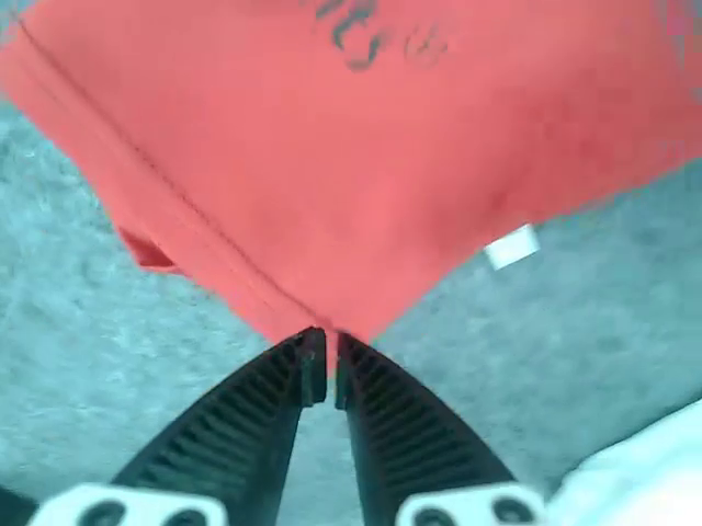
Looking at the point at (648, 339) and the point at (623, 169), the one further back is the point at (648, 339).
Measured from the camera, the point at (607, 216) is 0.179 m away.
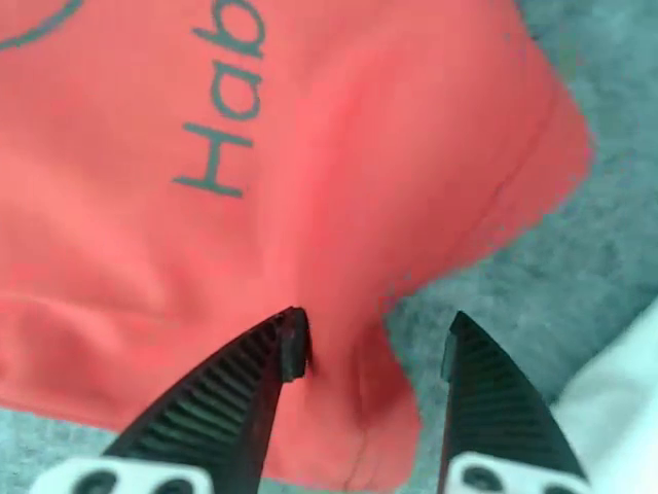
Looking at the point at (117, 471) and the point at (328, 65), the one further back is the point at (328, 65).
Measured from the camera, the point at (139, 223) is 0.123 m away.
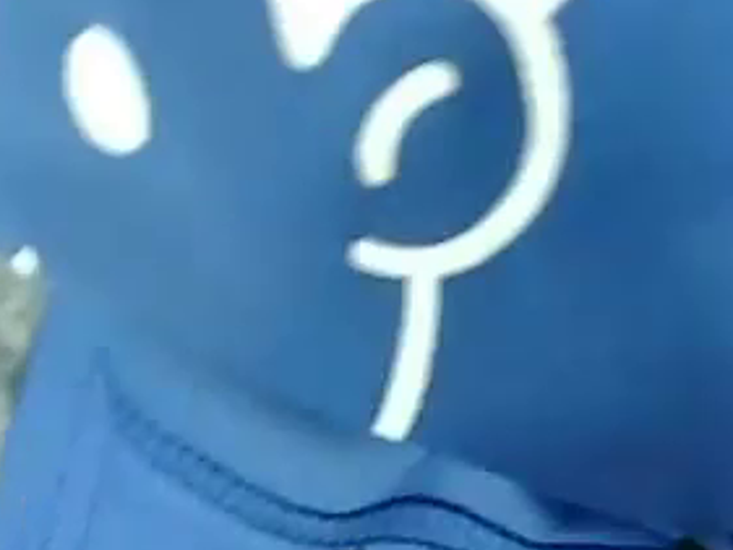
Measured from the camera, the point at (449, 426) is 0.135 m away.
